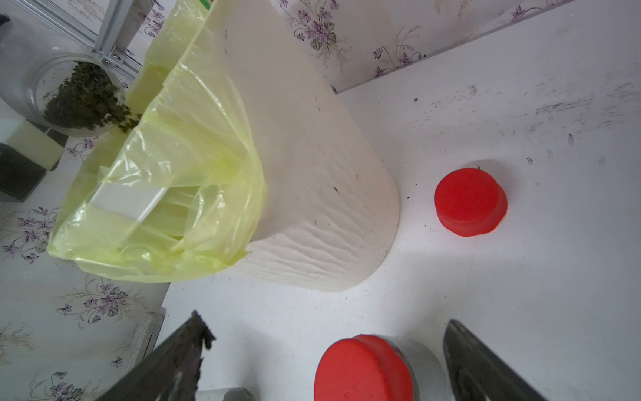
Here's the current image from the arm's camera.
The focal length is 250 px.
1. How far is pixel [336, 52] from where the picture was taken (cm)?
Roughly 51.4 cm
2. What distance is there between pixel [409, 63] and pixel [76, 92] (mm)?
Roughly 501 mm
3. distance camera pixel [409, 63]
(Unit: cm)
Roughly 48.5 cm
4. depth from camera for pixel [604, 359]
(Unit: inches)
Roughly 7.8 in
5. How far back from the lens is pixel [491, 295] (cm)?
Roughly 25.6 cm
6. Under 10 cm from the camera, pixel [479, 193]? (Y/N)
N
